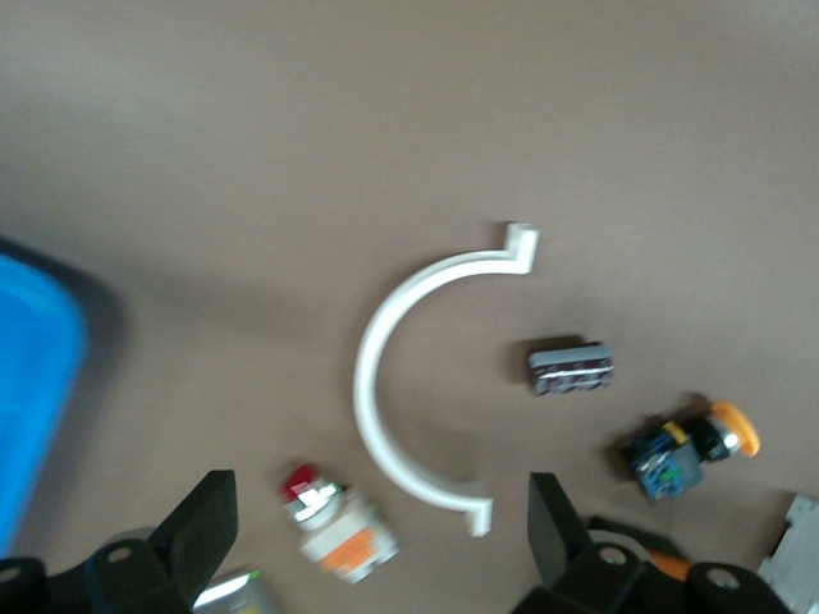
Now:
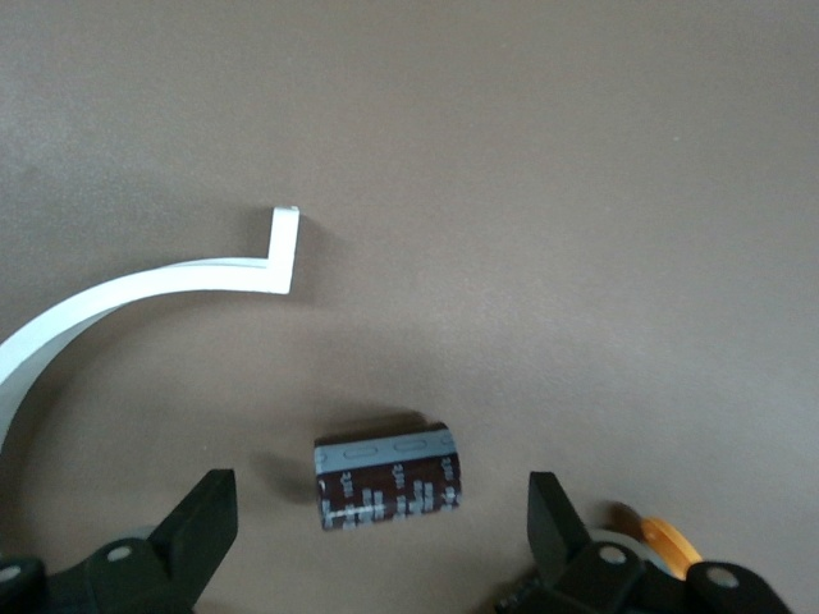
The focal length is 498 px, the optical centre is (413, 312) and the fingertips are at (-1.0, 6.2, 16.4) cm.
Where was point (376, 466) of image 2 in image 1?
[567, 362]
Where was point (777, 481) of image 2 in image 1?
[808, 382]
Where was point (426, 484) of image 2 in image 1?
[592, 372]
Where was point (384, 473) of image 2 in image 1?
[571, 366]
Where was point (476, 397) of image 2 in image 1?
[615, 327]
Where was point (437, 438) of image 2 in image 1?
[598, 349]
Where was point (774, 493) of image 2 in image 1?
[805, 389]
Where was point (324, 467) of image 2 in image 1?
[539, 363]
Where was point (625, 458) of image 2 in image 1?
[704, 365]
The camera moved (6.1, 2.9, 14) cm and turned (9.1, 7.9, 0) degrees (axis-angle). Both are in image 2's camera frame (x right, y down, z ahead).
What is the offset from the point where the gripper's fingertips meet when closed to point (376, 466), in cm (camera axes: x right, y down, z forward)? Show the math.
Same point in image 1: (567, 362)
Lens distortion: small
With the camera's turn undone = (567, 362) rotated by (-9.1, -7.9, 0) degrees = (498, 441)
Shift in x = 498 - 376 = 122 px
Pixels from centre = 498 - 413 = 85 px
Depth = (focal length · move right - pixels from centre · move ahead) / shift = (498 · 6.1 - 85 · 14) / 122 = (3037.8 - 1190) / 122 = 1847.8 / 122 = 15.1 cm
Right of the camera = (x - centre x) · depth / focal length = (376 - 413) · 15.1 / 498 = -1.1 cm
Down from the camera = (y - centre y) · depth / focal length = (466 - 312) · 15.1 / 498 = 4.7 cm
From the fingertips = (right, down, depth) - fingertips = (-1.1, 4.7, 15.1) - (-1.0, 6.2, 16.4) = (-0.1, -1.5, -1.3) cm
Is that point where the fingertips would close? maybe
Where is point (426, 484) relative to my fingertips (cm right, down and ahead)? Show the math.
Same point in image 1: (592, 372)
Lens distortion: small
With the camera's turn undone = (592, 372) rotated by (-9.1, -7.9, 0) degrees = (522, 451)
Shift in x = 522 - 426 = 96 px
Pixels from centre = 522 - 413 = 109 px
Depth = (focal length · move right - pixels from centre · move ahead) / shift = (498 · 6.1 - 109 · 14) / 96 = (3037.8 - 1526) / 96 = 1511.8 / 96 = 15.7 cm
Right of the camera = (x - centre x) · depth / focal length = (426 - 413) · 15.7 / 498 = 0.4 cm
Down from the camera = (y - centre y) · depth / focal length = (484 - 312) · 15.7 / 498 = 5.4 cm
From the fingertips = (right, down, depth) - fingertips = (0.4, 5.4, 15.7) - (-1.0, 6.2, 16.4) = (1.4, -0.8, -0.7) cm
Is that point where the fingertips would close? yes
